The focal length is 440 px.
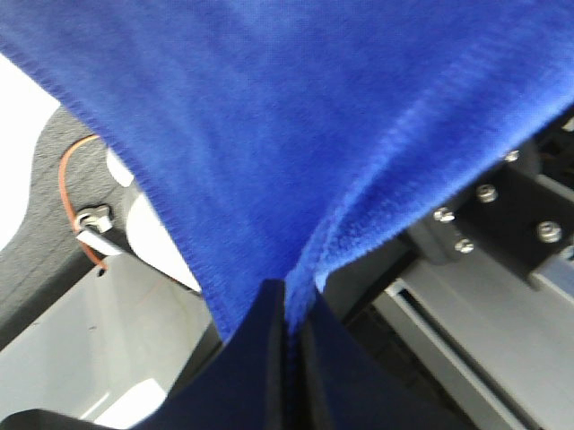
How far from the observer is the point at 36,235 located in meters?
0.969

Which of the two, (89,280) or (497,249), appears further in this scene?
(89,280)

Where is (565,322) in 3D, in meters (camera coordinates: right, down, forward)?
(0.179, 0.081, 0.286)

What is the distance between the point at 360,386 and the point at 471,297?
29.3 centimetres

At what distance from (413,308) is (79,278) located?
91.1cm

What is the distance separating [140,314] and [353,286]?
62.2cm

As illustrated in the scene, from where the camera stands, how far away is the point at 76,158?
918 mm

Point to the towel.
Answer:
(315,116)

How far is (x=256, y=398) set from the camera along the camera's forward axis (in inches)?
2.61

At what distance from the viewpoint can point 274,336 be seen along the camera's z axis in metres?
0.087

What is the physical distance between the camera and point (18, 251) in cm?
97.2

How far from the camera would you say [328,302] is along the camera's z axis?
1.179 feet

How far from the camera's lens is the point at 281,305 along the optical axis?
10.0cm

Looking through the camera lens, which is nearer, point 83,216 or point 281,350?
point 281,350

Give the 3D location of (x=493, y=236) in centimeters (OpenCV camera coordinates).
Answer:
(11.4, 2.3, 24.3)

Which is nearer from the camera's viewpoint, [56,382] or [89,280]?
[56,382]

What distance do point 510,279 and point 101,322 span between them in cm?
73.9

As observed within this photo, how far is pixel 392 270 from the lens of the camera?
36.6 cm
